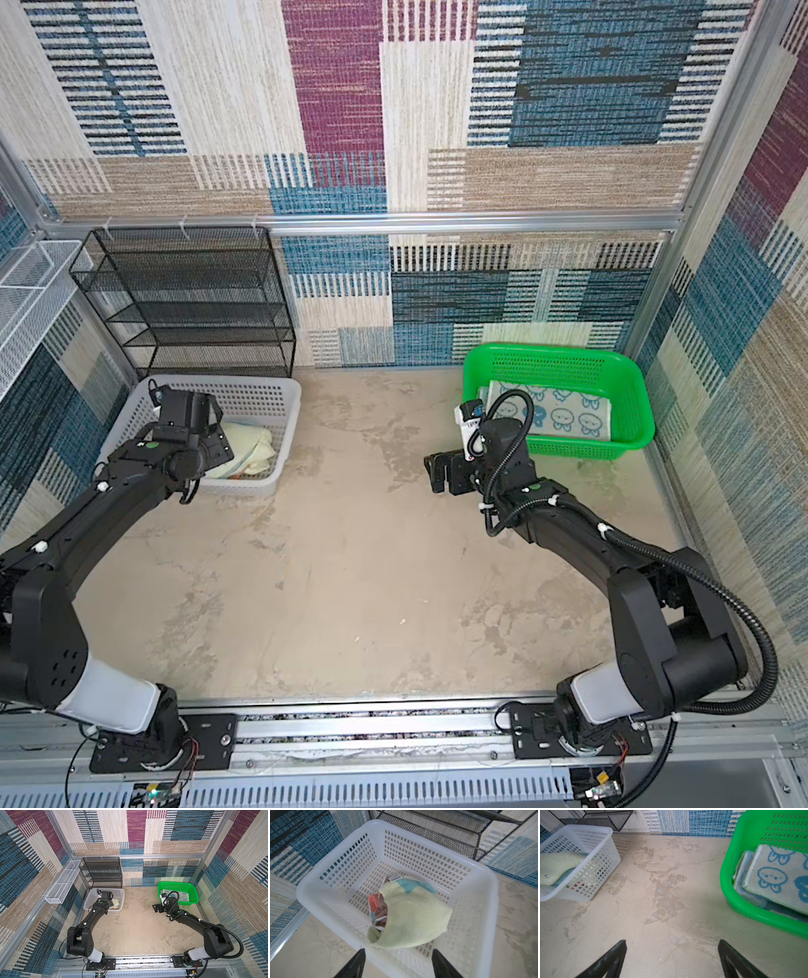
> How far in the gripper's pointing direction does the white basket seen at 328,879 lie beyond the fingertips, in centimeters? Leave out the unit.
14.8
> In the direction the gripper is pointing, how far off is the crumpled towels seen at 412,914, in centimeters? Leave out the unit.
5.5
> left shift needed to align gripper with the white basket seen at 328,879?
Yep.
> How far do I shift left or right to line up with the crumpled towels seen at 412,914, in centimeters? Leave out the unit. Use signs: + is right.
2.2
